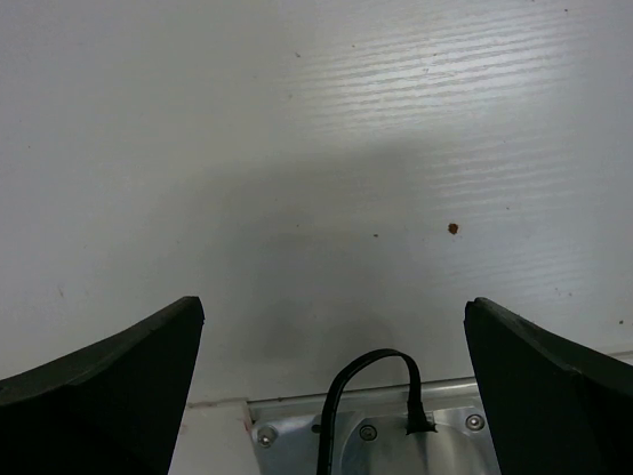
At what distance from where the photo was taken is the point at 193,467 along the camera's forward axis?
0.284m

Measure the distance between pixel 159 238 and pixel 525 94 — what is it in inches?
8.15

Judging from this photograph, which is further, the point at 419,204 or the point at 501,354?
the point at 419,204

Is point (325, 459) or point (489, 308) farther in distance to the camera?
point (325, 459)

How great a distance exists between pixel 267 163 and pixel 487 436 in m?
0.181

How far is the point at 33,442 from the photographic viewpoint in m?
0.067

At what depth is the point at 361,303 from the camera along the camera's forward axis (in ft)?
0.811

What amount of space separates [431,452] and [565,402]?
0.518 ft

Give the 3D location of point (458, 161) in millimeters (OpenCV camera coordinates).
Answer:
(72, -38, 223)

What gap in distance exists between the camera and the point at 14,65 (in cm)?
25.0

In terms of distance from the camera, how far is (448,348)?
24.5 centimetres

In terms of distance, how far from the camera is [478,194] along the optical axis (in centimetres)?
22.5

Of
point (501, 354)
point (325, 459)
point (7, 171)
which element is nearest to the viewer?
point (501, 354)

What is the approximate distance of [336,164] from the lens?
233 millimetres

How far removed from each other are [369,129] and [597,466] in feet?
0.595

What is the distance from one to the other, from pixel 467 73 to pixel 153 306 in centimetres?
21.4

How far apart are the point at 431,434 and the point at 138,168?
212 millimetres

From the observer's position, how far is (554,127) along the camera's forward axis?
0.694 ft

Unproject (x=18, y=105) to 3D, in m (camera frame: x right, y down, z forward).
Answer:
(-0.164, -0.073, 0.254)

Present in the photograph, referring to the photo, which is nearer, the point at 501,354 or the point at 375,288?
the point at 501,354

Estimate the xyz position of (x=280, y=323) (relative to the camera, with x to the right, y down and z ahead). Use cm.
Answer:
(-2.0, 4.9, 25.8)

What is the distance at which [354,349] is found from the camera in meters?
0.254

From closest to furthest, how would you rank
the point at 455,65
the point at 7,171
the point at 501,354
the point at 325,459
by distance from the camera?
1. the point at 501,354
2. the point at 455,65
3. the point at 325,459
4. the point at 7,171
